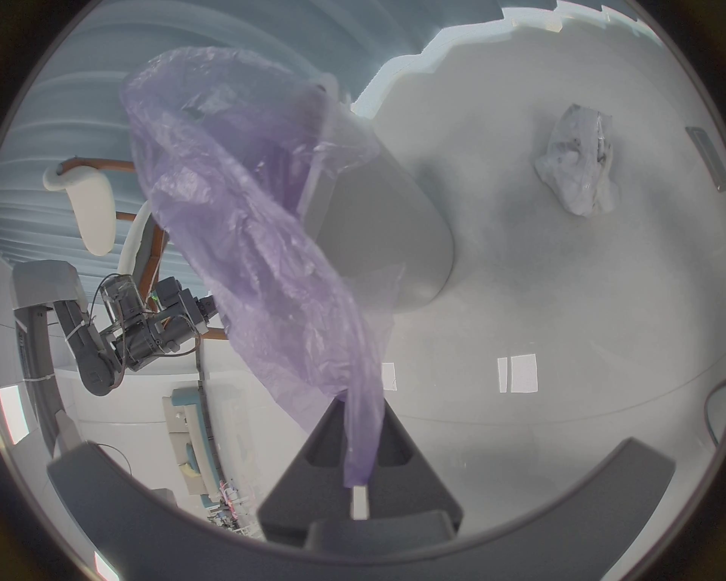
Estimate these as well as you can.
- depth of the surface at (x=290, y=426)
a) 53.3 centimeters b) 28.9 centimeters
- a
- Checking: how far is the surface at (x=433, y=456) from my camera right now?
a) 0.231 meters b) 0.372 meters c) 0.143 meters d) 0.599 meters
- a
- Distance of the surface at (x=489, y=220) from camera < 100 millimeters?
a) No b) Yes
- a
